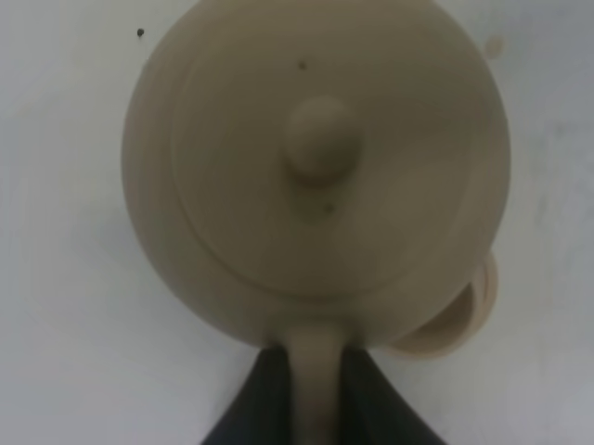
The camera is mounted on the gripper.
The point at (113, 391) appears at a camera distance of 30 centimeters.
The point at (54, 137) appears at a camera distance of 27 centimeters.
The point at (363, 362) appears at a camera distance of 11 centimeters.
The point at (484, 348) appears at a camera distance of 27 centimeters.
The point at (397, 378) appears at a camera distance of 28 centimeters.
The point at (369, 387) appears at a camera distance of 10 centimeters.
